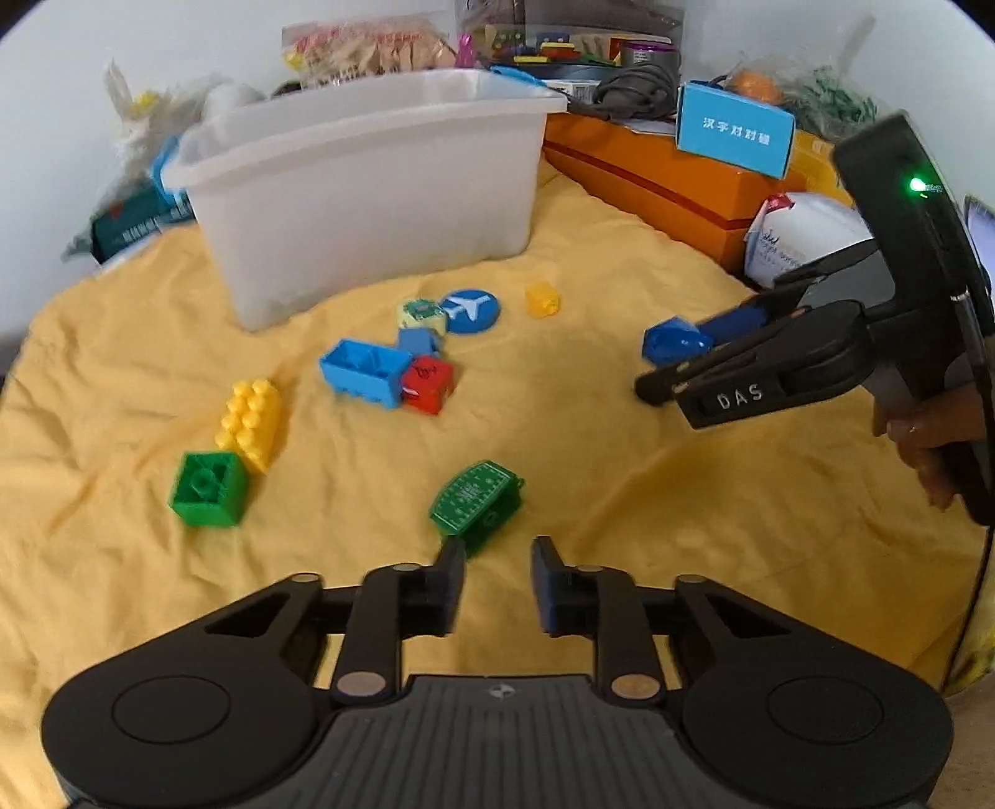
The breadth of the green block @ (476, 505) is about 0.037 metres.
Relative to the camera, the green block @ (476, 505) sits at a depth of 0.175 metres.
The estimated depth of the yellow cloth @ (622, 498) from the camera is 0.196 metres.
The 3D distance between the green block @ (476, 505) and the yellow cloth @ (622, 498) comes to 0.066 metres.
